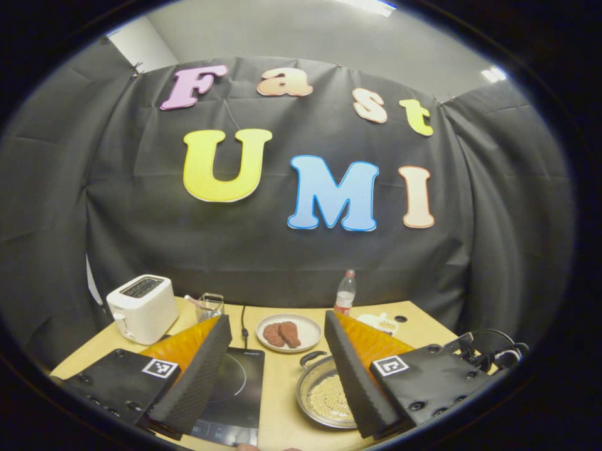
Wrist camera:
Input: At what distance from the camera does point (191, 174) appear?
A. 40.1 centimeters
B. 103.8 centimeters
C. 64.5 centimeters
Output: C
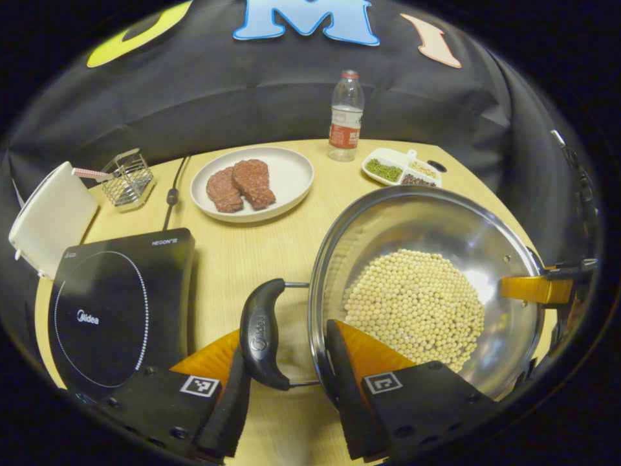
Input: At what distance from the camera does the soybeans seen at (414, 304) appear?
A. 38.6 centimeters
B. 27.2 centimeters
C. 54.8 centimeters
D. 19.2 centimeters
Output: D
